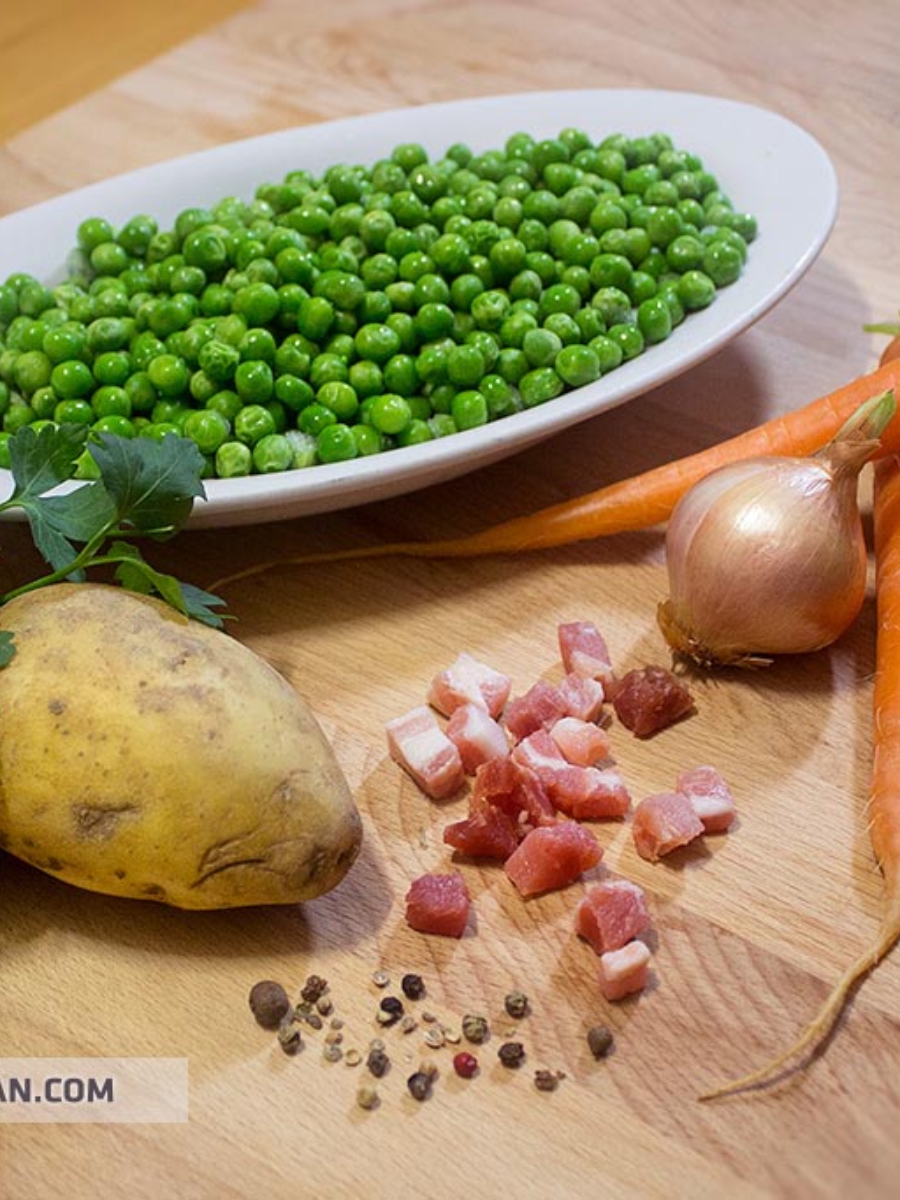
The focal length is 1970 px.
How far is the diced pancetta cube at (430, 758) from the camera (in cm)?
44.1
